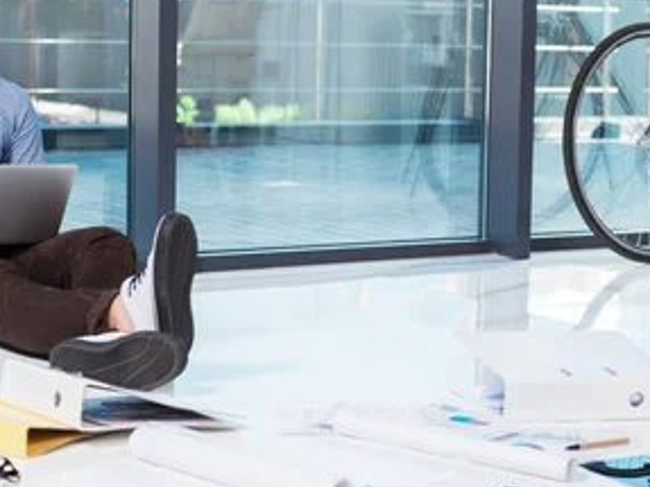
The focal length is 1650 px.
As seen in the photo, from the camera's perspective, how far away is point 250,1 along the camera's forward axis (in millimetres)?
4057

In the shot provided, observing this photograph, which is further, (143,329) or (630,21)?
(630,21)

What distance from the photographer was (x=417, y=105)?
4305 millimetres

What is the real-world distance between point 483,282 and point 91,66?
3.49 ft

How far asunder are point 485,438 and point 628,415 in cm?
30

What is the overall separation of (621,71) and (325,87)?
2.52 feet

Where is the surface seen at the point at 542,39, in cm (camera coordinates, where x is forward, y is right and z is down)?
(442, 59, -55)

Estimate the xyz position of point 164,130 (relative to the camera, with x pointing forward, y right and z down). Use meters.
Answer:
(3.84, -0.37, -0.26)

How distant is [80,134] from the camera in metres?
3.95

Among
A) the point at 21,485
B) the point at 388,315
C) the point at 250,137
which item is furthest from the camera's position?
the point at 250,137

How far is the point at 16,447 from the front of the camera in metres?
2.21

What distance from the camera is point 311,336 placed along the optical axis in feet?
10.5

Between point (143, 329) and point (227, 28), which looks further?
point (227, 28)

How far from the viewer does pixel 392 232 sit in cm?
433

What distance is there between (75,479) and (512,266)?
88.7 inches

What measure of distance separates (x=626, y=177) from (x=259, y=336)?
5.13ft

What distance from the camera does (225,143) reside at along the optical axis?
4.08m

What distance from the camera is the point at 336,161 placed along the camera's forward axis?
4.23 m

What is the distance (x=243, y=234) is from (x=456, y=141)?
0.65 metres

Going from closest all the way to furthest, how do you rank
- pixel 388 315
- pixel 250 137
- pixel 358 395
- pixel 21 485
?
pixel 21 485 → pixel 358 395 → pixel 388 315 → pixel 250 137

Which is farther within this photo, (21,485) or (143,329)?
(143,329)

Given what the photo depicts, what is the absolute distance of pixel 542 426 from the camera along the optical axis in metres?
2.40

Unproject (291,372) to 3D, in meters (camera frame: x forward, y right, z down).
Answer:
(2.84, -0.06, 0.22)
